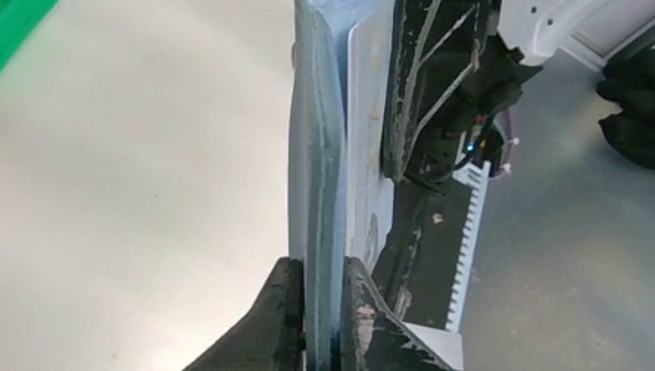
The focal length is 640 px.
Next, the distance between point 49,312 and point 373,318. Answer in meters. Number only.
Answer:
0.410
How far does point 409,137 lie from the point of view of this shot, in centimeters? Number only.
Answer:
20.9
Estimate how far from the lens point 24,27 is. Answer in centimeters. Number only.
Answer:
50.8
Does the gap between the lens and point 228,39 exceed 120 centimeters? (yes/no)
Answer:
No
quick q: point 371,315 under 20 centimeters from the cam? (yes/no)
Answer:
Yes
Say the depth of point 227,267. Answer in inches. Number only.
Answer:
20.8
